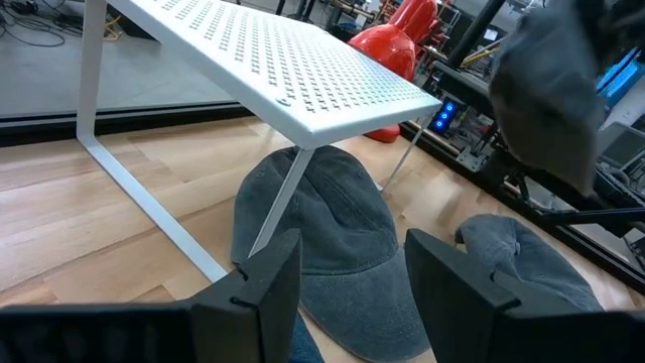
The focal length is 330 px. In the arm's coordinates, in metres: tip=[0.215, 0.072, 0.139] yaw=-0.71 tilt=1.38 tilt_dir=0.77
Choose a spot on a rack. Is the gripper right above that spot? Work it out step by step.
Rack: pixel (292, 70)
Where the gripper would land: below the image
Error right in the image ≈ -0.039 m
Error up in the image ≈ 0.153 m
Image right, in the arm's axes = (cos(yaw), sin(yaw)) = (cos(-0.71), sin(-0.71)) = (0.758, -0.652)
Image up, in the arm's axes = (-sin(yaw), cos(yaw)) = (0.652, 0.758)
Move = error right × image right + error up × image up = -0.039 × (0.758, -0.652) + 0.153 × (0.652, 0.758) = (0.070, 0.141) m
New position = tip + move = (0.215, 0.072) + (0.070, 0.141) = (0.285, 0.213) m
Length of the move = √(0.070² + 0.141²) = 0.157 m
Lined up (within 0.02 m)? 0.157 ≥ 0.02, so no
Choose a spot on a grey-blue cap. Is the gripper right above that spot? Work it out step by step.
Grey-blue cap: pixel (323, 232)
Where the gripper would land: below the image
Error right in the image ≈ 0.031 m
Error up in the image ≈ 0.122 m
Image right, in the arm's axes = (cos(yaw), sin(yaw)) = (cos(-0.71), sin(-0.71)) = (0.758, -0.652)
Image up, in the arm's axes = (-sin(yaw), cos(yaw)) = (0.652, 0.758)
Move = error right × image right + error up × image up = 0.031 × (0.758, -0.652) + 0.122 × (0.652, 0.758) = (0.103, 0.072) m
New position = tip + move = (0.215, 0.072) + (0.103, 0.072) = (0.318, 0.144) m
Length of the move = √(0.103² + 0.072²) = 0.126 m
Lined up (within 0.02 m)? 0.126 ≥ 0.02, so no
